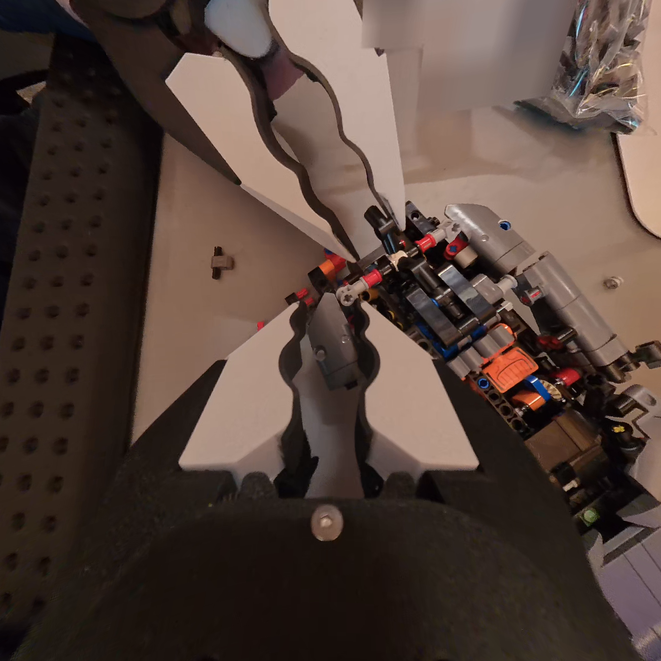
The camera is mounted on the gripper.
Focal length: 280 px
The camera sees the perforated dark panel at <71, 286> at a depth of 19.1cm.
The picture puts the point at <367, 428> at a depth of 7.2cm.
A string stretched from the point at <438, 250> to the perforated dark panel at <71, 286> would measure 24.1cm.
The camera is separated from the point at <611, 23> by 16.1cm.
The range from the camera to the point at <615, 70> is 16.4cm.
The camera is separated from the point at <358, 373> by 13.1cm.
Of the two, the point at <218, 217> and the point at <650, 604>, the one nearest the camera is the point at <650, 604>.
